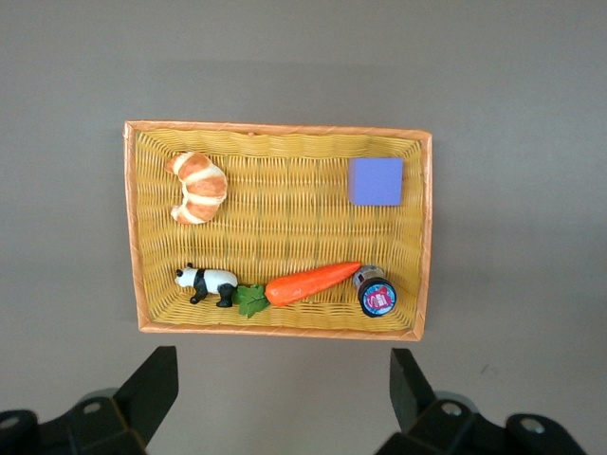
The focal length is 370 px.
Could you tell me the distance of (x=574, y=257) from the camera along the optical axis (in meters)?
0.556

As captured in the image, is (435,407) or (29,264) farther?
(29,264)

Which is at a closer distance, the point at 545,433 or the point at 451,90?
the point at 545,433

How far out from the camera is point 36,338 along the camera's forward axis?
0.570 meters

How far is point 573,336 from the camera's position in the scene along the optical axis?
0.575 metres

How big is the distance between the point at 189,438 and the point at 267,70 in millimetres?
588

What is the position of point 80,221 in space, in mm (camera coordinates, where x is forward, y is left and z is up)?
(543, 337, 15)

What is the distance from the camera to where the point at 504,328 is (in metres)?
0.572

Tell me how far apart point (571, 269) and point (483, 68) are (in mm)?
331

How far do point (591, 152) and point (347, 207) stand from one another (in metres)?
0.365

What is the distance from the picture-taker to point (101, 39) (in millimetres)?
506

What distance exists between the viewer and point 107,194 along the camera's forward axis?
538 mm

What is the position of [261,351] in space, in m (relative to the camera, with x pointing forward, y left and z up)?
(0.576, 0.071, -0.188)

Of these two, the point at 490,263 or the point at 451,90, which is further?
the point at 490,263

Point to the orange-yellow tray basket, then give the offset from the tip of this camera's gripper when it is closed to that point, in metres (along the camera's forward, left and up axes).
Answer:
[274, 180], offset (0.368, 0.036, 0.136)

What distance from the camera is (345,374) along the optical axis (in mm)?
583

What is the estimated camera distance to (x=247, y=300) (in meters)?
0.513

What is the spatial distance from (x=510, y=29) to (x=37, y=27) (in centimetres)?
65.5
